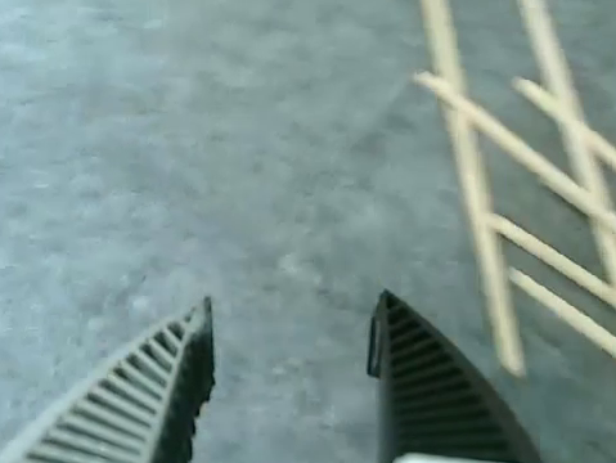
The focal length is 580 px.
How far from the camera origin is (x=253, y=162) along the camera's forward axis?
9.19 inches

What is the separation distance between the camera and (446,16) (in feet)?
0.81

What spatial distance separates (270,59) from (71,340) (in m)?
0.14

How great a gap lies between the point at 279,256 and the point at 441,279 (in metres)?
0.06

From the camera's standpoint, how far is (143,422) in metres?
0.09

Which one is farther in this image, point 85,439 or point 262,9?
point 262,9

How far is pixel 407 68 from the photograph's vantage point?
0.789 feet

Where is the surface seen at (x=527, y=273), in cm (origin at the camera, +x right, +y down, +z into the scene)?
(7.9, 1.5, 21.7)

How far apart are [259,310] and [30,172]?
0.11 meters

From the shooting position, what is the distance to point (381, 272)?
219 millimetres

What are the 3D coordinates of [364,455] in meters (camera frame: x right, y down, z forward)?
(0.020, 0.079, 0.208)

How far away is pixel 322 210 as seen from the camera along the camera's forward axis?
8.92 inches

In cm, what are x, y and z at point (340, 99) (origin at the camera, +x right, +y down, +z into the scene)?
(1.3, -5.4, 23.8)

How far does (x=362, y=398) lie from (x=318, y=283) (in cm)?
4.4

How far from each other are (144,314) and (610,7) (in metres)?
0.22

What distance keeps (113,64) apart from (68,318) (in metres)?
0.11

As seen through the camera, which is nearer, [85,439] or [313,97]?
[85,439]

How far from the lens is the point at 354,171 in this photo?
0.23 meters

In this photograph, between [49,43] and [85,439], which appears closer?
[85,439]

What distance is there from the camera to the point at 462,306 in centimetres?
21.6

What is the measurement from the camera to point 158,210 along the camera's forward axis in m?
0.23
